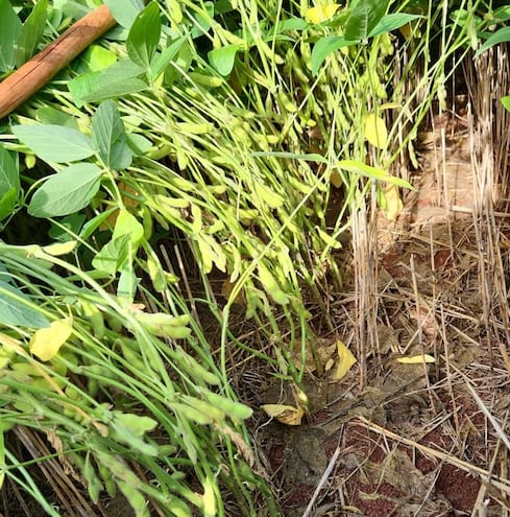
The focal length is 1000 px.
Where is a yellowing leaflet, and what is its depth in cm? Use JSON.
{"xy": [51, 338], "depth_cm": 109.3}
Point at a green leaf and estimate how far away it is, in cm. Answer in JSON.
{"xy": [54, 142], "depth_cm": 125.0}
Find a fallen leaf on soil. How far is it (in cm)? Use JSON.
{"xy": [284, 413], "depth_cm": 135.5}
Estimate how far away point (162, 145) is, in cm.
136.9
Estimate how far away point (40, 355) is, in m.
1.10
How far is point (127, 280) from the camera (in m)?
1.19
